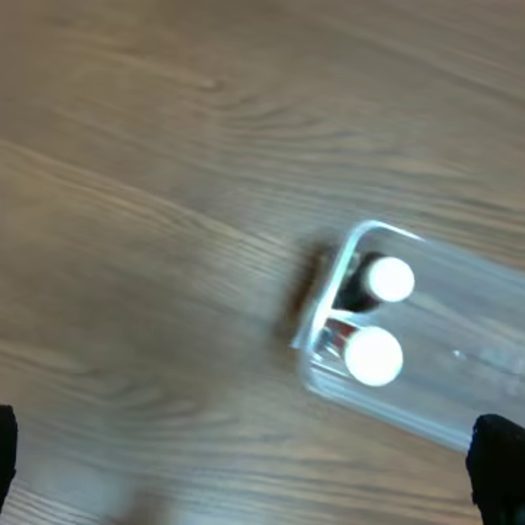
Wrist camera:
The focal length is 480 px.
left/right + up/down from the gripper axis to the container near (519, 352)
right: 0.264 meters, then down: 0.199 meters
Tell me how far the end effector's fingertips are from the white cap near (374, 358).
0.217 meters
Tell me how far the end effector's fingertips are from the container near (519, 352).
0.441 meters
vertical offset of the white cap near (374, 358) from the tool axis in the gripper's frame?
down: 0.109 meters
